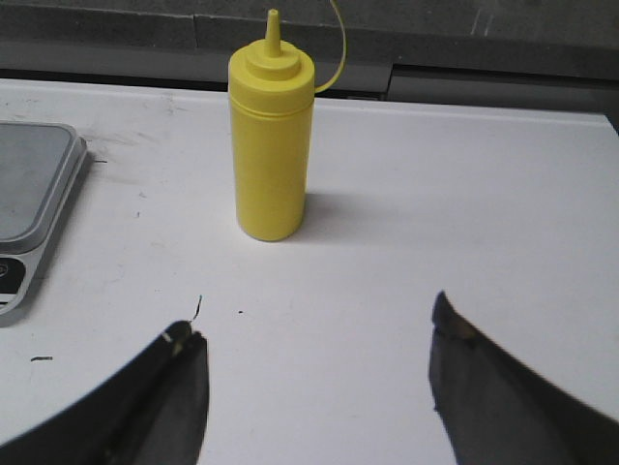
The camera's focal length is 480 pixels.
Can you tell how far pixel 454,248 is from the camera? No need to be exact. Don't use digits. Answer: Forty-five centimetres
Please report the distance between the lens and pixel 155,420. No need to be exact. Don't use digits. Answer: Eight centimetres
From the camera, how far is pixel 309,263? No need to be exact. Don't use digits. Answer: Forty-three centimetres
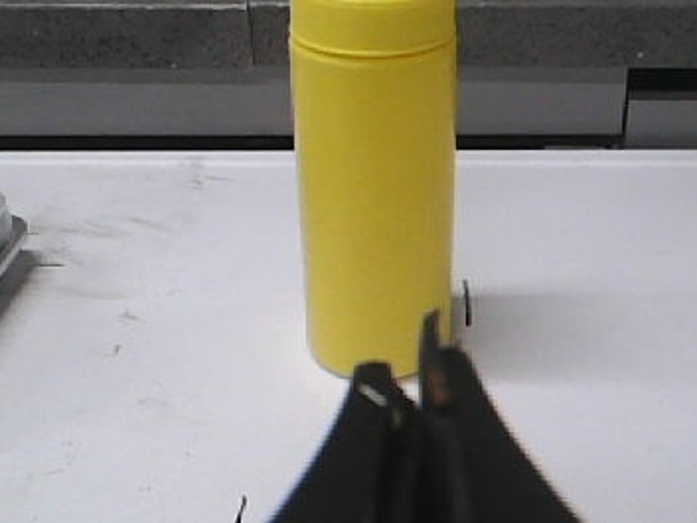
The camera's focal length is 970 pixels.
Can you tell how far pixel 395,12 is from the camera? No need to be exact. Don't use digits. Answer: Thirty-two centimetres
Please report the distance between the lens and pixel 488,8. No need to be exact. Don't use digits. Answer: Fifty-four centimetres
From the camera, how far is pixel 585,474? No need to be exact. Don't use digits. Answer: Thirty-six centimetres
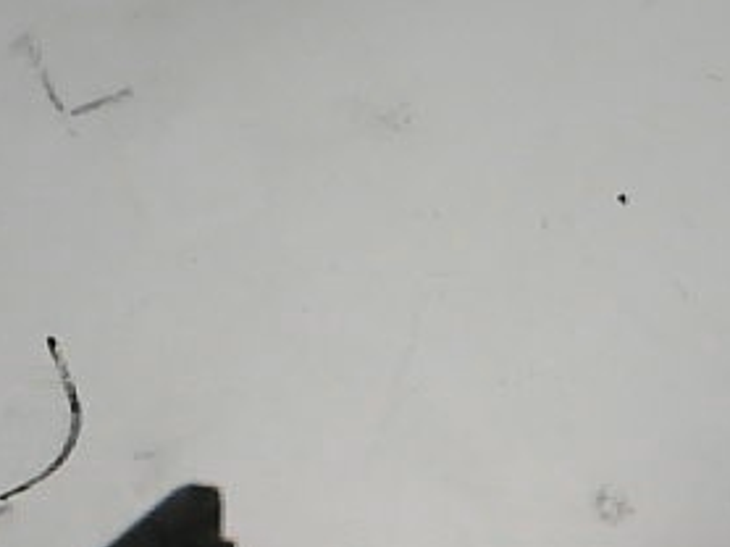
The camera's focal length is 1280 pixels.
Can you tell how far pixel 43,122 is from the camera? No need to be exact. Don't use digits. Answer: Thirty-six centimetres
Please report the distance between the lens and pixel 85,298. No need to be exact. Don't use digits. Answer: Thirty-five centimetres
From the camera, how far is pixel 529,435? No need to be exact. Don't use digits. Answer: Thirty-two centimetres
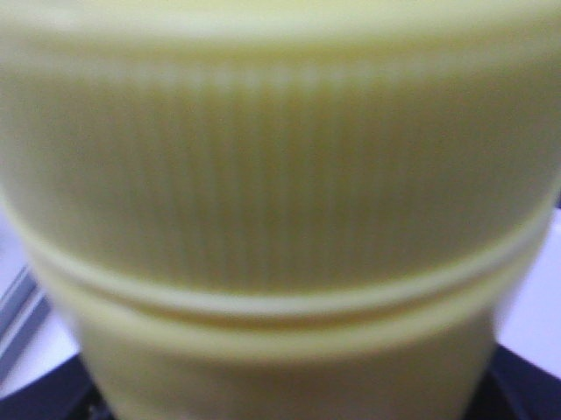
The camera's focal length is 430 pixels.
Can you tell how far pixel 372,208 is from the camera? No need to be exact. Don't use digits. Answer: Eleven centimetres
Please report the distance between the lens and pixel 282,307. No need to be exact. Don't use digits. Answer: Twelve centimetres
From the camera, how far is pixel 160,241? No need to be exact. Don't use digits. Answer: Eleven centimetres
